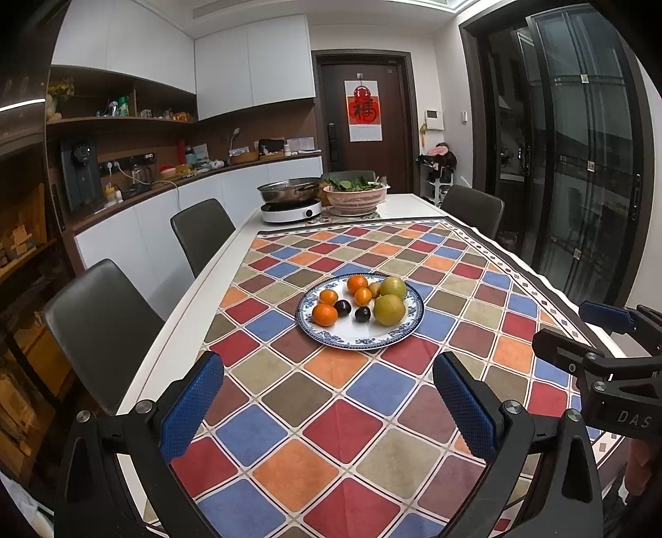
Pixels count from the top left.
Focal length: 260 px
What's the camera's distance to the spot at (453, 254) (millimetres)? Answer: 604 millimetres.
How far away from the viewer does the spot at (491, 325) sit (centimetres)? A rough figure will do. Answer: 36 centimetres.
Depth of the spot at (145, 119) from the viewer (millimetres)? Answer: 1068 millimetres.
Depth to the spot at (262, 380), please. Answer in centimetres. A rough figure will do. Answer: 32 centimetres.
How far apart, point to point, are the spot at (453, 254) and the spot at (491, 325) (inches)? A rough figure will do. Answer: 11 inches.
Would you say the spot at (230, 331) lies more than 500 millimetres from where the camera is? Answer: No.
